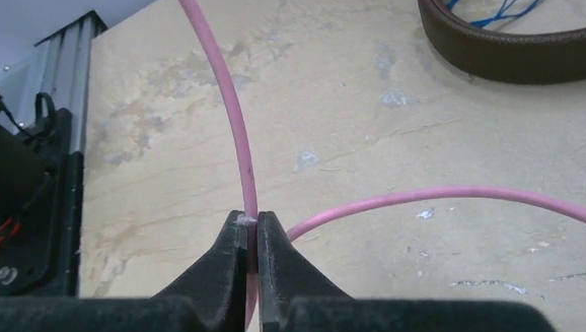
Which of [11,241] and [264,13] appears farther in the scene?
[264,13]

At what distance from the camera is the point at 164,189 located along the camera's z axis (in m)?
0.320

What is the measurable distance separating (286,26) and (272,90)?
7.7 cm

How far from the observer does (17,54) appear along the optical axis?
0.573m

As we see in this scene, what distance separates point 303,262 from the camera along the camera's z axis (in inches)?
3.86

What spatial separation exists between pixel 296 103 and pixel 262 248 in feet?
0.743

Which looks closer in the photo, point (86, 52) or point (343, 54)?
point (343, 54)

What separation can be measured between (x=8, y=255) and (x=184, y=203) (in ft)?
0.494

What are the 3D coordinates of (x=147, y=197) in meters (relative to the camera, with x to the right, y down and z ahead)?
(-0.109, 0.024, 0.322)

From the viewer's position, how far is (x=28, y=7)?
539 millimetres

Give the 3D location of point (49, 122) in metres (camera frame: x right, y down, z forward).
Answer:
(-0.233, -0.042, 0.403)

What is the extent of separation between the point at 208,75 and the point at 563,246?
0.952 ft

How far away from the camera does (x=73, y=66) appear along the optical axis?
1.626 ft

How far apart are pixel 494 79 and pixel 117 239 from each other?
0.269 m

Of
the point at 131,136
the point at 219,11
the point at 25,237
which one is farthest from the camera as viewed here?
the point at 219,11

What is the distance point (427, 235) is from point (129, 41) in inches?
15.75

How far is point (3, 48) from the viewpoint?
1.849ft

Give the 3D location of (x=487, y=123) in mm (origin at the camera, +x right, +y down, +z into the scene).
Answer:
(108, -24, 255)

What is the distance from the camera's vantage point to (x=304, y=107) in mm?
317

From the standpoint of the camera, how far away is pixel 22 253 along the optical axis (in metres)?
0.317

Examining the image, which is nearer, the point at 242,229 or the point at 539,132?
the point at 242,229

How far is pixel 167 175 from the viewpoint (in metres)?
0.328

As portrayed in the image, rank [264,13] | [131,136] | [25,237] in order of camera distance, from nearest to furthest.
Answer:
[25,237] → [131,136] → [264,13]
